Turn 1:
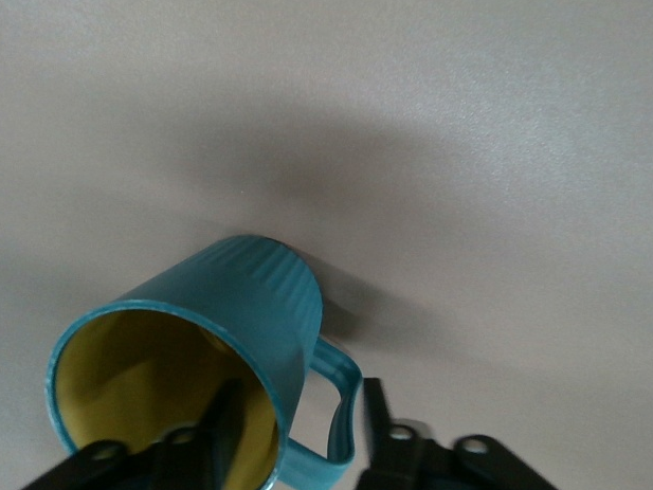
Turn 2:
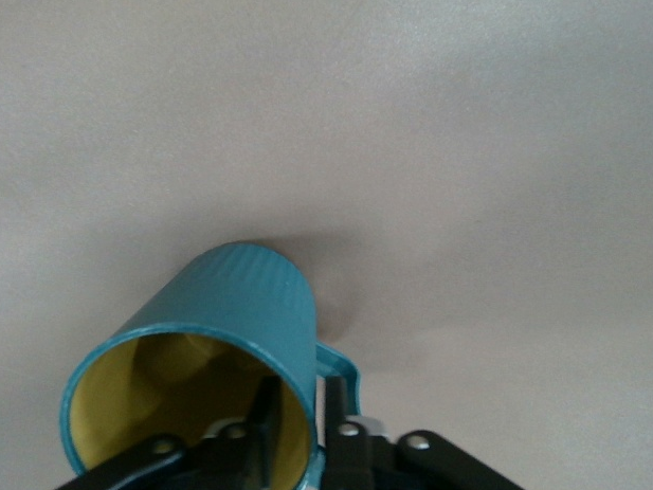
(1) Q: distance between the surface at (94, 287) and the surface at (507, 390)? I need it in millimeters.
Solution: 231 mm
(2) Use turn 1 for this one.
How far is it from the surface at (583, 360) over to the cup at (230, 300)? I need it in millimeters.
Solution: 181 mm
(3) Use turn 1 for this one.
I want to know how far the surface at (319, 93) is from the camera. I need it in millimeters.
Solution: 193 mm
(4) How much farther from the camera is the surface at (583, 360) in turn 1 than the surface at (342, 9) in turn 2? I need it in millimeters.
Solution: 30 mm
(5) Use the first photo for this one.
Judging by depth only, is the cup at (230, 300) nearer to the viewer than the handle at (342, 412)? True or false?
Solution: True
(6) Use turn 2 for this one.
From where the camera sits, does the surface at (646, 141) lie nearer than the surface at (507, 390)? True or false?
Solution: True
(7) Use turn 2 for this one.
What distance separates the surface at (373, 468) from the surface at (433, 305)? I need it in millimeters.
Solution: 120 mm
